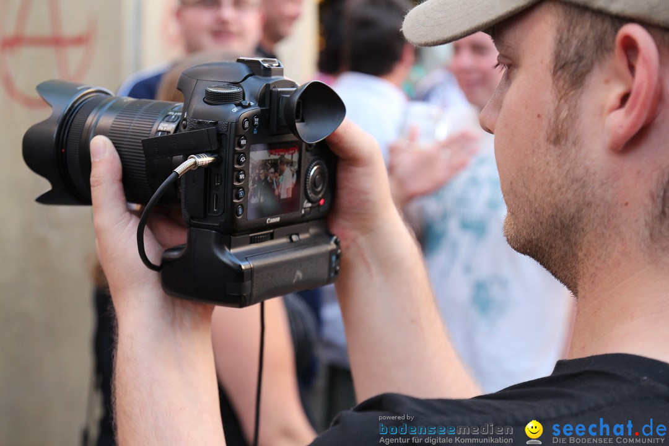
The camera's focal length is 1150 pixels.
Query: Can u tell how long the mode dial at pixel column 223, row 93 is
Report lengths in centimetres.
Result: 2.4 cm.
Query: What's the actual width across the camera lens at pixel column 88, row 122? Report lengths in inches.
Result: 3.0 in.
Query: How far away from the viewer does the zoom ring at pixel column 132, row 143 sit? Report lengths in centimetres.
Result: 74.3 cm.
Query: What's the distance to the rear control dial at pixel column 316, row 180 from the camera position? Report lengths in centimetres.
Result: 76.6 cm.
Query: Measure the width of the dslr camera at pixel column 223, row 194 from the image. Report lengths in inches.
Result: 6.1 in.
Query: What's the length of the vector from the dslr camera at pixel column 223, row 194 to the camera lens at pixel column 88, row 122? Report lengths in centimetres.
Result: 13.0 cm.
